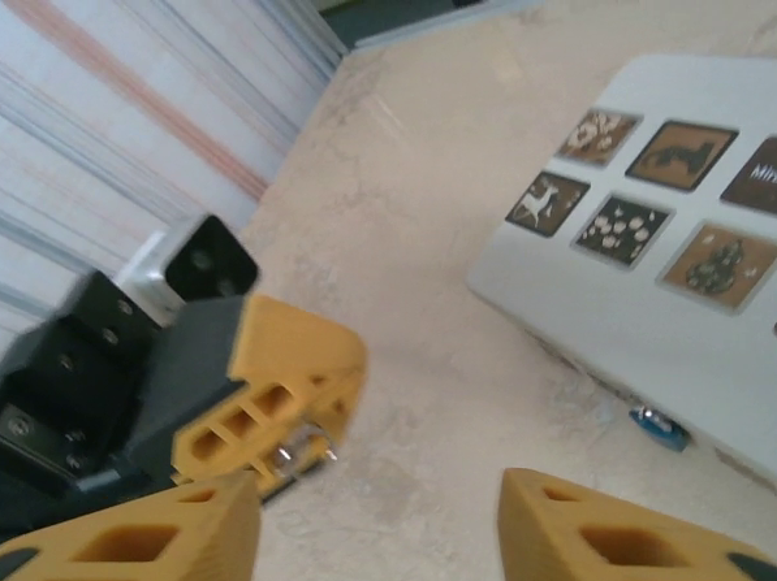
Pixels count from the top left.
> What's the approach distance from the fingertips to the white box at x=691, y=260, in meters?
~0.152 m
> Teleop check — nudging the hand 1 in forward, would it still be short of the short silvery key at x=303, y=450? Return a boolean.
true
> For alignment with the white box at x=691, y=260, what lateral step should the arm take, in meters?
right: 0.142 m
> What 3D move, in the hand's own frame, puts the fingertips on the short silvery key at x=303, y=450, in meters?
left: 0.024 m, down: 0.040 m, forward: 0.055 m
